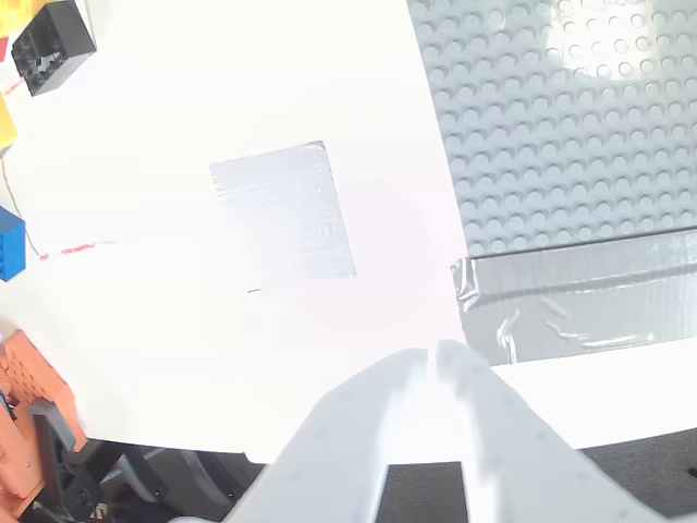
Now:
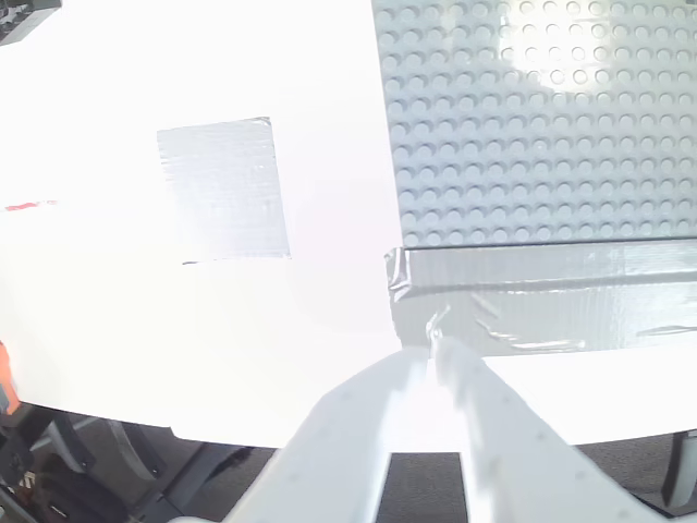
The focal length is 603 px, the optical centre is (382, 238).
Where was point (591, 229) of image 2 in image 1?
[652, 221]
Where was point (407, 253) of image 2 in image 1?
[473, 262]
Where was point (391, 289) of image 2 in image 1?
[460, 299]
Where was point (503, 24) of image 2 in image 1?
[544, 24]
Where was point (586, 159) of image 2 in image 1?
[640, 151]
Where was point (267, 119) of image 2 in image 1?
[320, 143]
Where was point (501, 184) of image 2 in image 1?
[560, 185]
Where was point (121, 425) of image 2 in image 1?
[195, 454]
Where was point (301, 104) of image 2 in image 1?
[351, 123]
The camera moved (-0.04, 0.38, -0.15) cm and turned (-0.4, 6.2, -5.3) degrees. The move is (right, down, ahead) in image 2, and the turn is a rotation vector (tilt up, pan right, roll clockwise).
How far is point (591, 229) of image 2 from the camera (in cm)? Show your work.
Match in image 1: (652, 221)
Lens distortion: too large to triangulate
Depth by eye: about 20.6 cm
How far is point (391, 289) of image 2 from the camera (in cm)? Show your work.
Match in image 1: (460, 299)
Lens distortion: small
With the camera's turn undone = (460, 299) rotated by (0.4, -6.2, 5.3) degrees = (389, 298)
Parallax in y = 298 - 289 = 9 px, too small to triangulate
Depth by eye: about 23.0 cm
